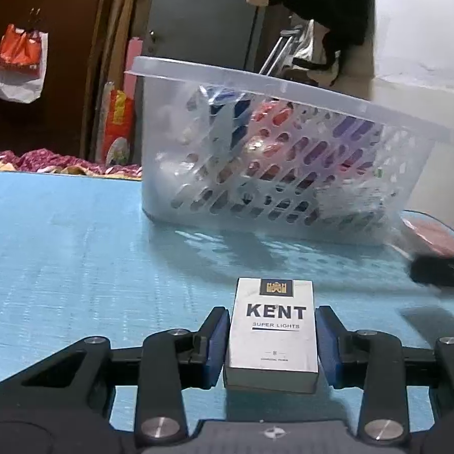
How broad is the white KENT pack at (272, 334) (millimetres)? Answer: Approximately 31 mm
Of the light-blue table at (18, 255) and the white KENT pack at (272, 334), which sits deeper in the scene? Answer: The light-blue table
